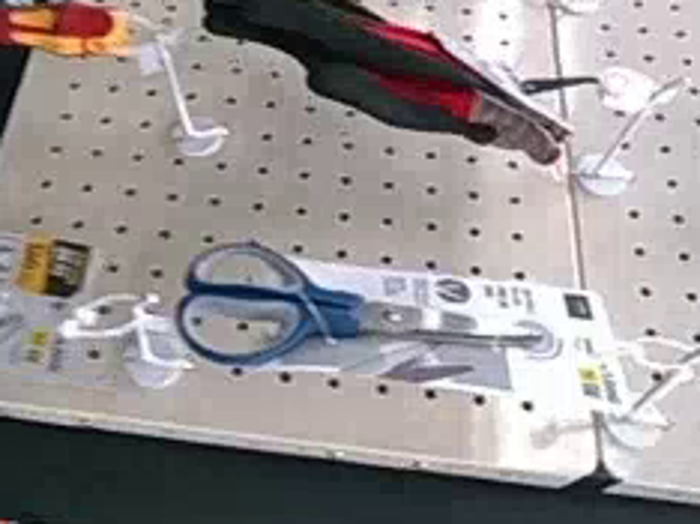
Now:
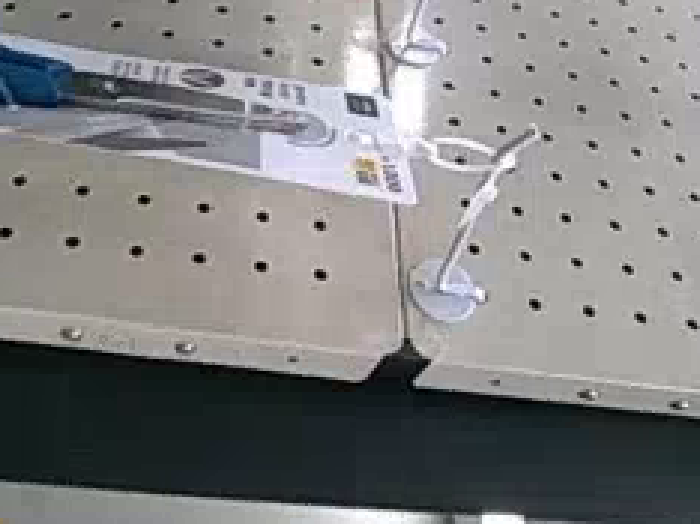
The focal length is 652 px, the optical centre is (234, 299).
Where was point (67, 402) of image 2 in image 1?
[329, 500]
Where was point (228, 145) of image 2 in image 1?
[487, 367]
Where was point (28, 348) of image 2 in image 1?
[297, 457]
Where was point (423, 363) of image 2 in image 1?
[614, 481]
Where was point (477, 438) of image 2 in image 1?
out of view
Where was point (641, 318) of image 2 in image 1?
out of view
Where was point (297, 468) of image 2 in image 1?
out of view
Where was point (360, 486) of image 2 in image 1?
out of view
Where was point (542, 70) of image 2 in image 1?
out of view
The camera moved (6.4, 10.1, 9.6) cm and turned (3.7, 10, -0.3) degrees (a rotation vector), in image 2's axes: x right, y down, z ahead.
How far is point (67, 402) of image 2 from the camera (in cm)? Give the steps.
Same point in image 1: (329, 500)
Lens distortion: small
Without the rotation = (329, 500) rotated by (-3.7, -10, 0.3) degrees = (214, 545)
Parallax in x = 214 - 67 = 147 px
Pixels from centre = 214 - 234 = -20 px
Depth = (focal length × move right - pixels from centre × move ahead) / parallax = (652 × 6.4 - (-20) × 9.6) / 147 = (4172.8 - (-192)) / 147 = 4364.8 / 147 = 29.7 cm
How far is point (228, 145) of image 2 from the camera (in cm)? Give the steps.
Same point in image 1: (487, 367)
Lens distortion: small
Without the rotation = (487, 367) rotated by (-3.7, -10, 0.3) degrees = (364, 407)
Parallax in y = 407 - 145 = 262 px
Pixels from centre = 407 - 299 = 108 px
Depth = (focal length × move down - pixels from centre × move ahead) / parallax = (652 × 10.1 - 108 × 9.6) / 262 = (6585.2 - 1036.8) / 262 = 5548.4 / 262 = 21.2 cm
